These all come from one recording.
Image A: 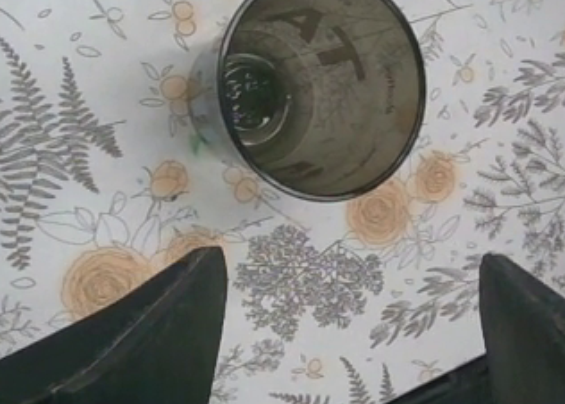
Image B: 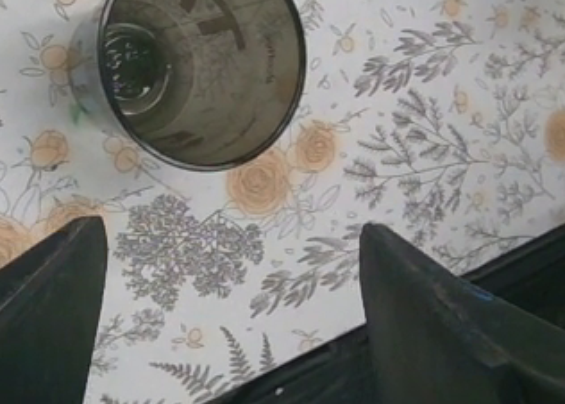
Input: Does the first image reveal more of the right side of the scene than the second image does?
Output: no
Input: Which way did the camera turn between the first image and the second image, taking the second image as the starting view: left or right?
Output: left
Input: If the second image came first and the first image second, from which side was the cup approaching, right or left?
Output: left
